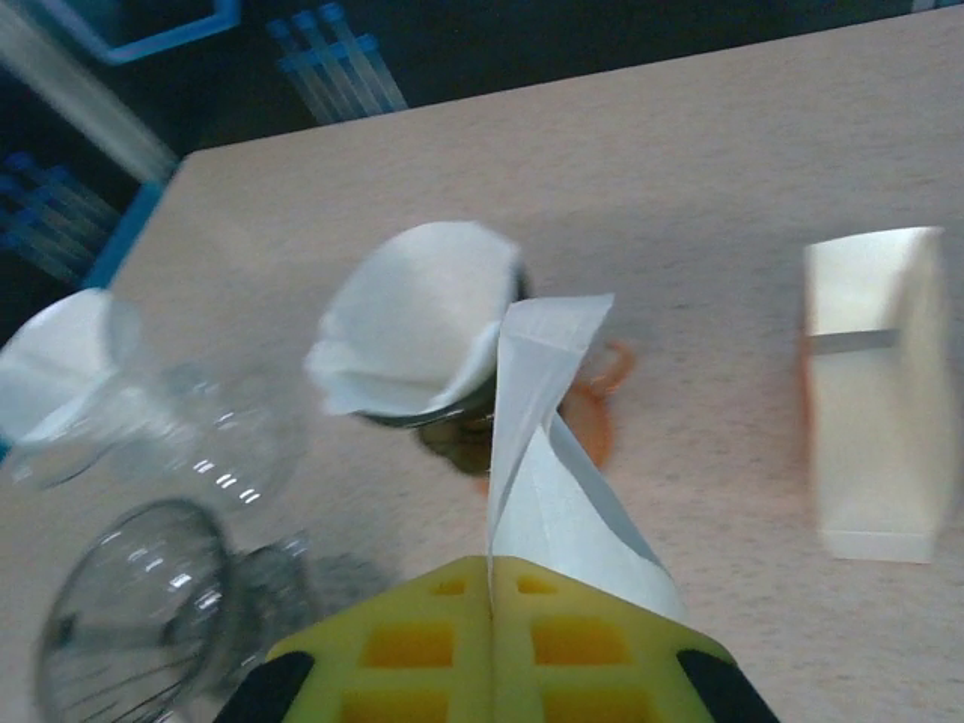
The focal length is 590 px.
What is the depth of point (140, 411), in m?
0.371
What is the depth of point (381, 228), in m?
0.596
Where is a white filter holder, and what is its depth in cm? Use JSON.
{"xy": [881, 392], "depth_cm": 34.7}
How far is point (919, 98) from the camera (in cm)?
43.4
